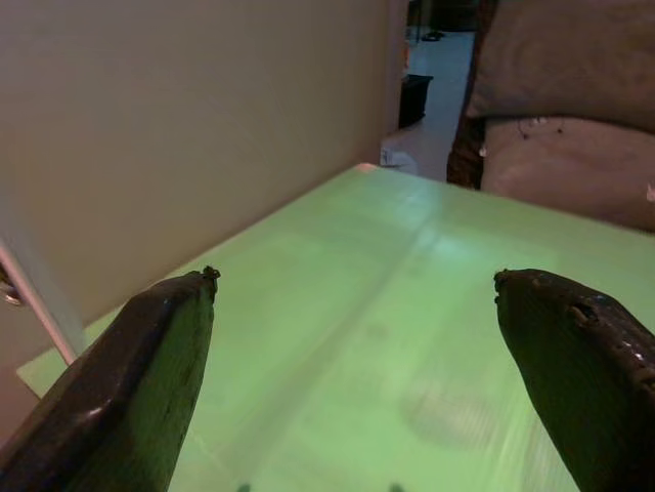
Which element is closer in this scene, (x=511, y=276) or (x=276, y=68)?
(x=511, y=276)

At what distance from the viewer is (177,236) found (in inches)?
15.34

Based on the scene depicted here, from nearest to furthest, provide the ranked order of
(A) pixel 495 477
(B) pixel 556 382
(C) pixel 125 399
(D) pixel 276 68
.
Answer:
(C) pixel 125 399, (B) pixel 556 382, (A) pixel 495 477, (D) pixel 276 68

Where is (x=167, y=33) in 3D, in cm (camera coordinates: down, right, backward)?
(-16.2, -12.1, -32.3)

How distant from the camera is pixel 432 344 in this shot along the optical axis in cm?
32.5

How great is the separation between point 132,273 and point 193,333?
1.013ft

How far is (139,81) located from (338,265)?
0.231 metres

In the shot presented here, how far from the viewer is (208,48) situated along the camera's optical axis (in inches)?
14.08

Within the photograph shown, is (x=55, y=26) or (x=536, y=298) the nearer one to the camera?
(x=536, y=298)

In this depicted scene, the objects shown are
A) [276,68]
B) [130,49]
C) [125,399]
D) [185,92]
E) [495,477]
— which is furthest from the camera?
[276,68]

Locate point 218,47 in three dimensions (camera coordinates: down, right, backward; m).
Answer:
(-0.171, -0.093, -0.366)

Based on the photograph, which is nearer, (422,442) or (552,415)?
(552,415)

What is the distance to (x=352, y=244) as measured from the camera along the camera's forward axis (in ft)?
1.465

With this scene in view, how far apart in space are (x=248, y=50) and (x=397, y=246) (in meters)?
0.243

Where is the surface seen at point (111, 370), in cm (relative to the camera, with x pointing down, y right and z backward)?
(1.8, -3.1, -6.1)

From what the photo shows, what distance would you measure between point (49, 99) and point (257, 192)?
8.86 inches

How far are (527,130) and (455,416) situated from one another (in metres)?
0.673

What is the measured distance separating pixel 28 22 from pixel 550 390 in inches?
12.50

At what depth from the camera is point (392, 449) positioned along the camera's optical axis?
25.3cm

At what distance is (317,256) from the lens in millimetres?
425

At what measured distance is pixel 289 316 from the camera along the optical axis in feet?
1.156

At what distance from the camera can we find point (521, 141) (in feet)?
2.560

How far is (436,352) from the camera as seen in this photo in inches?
12.55
